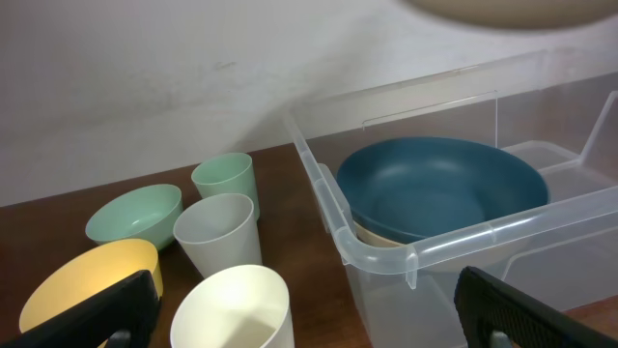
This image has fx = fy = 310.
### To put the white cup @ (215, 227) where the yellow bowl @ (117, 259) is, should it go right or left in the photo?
Left

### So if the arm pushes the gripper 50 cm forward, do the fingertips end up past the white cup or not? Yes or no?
Yes

